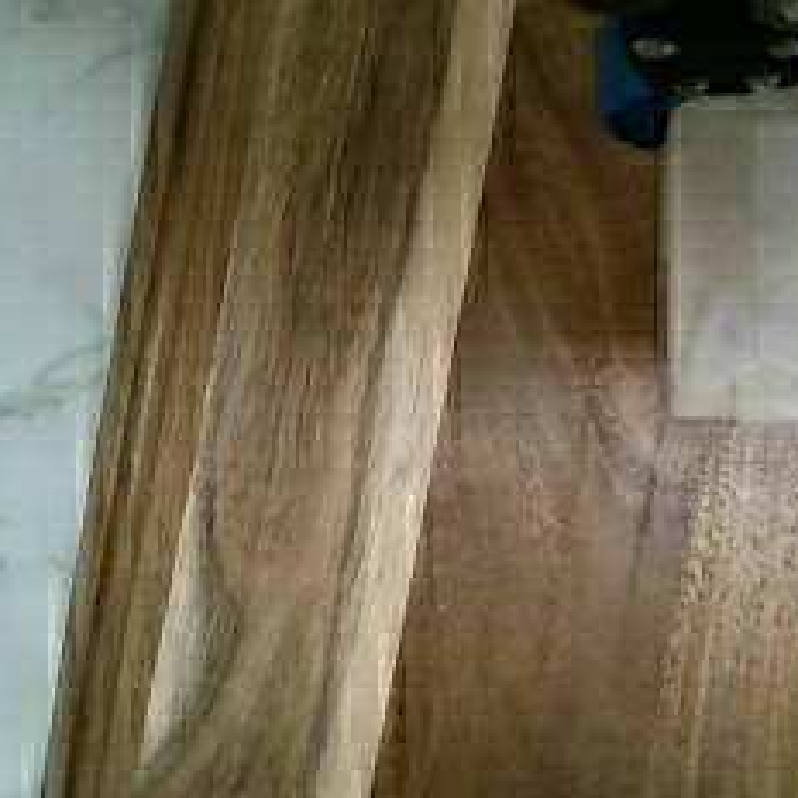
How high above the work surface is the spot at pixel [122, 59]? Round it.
It's 0 centimeters up.
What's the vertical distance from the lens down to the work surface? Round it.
It's 30 centimeters up.
